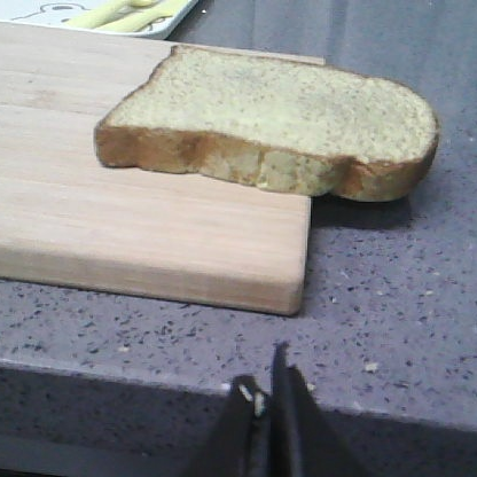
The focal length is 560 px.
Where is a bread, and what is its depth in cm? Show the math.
Pixel: (279, 131)
Endpoints: (121, 100), (436, 147)
Apparent size = sqrt((436 - 121)**2 + (147 - 100)**2) = 318 px
Real size ~ 14.1 cm
Depth = focal length * real size / apparent size = 560 * 14.1 / 318 = 24.8 cm
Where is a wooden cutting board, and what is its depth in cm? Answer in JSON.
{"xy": [68, 185], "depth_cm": 23.0}
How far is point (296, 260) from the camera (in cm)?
20.1
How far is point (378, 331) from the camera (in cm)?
19.6
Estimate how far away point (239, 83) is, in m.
0.288
